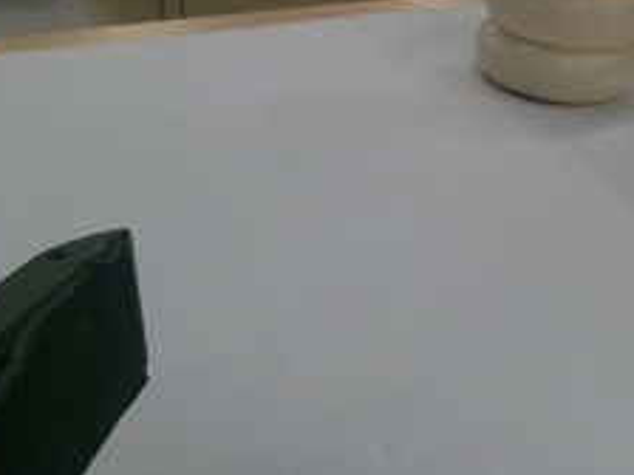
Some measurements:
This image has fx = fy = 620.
Need depth of the spot at x=210, y=4 from the camera. Tell me briefly. 159.0 cm, roughly.
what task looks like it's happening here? it's not clear, but the gripper may be about to reach for something on the table.
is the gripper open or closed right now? can't tell, only one finger shows
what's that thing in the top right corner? a rounded, cream-colored object with stacked rings
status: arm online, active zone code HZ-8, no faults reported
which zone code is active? HZ-8
